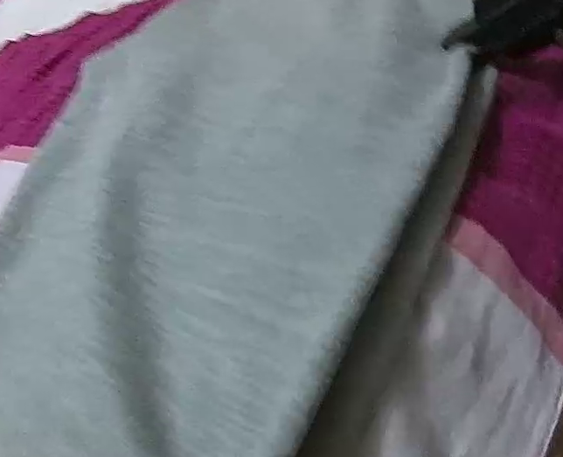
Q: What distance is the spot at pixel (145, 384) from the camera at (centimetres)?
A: Depth: 14.3 centimetres.
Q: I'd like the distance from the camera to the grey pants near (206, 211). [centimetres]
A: It's 18.3 centimetres away.
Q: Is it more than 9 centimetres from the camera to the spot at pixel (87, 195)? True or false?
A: True
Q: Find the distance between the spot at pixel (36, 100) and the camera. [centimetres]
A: Somewhere near 35.4 centimetres.
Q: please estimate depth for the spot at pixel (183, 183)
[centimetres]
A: Its depth is about 19.6 centimetres.
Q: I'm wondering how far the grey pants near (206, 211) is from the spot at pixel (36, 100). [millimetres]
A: The distance is about 242 millimetres.
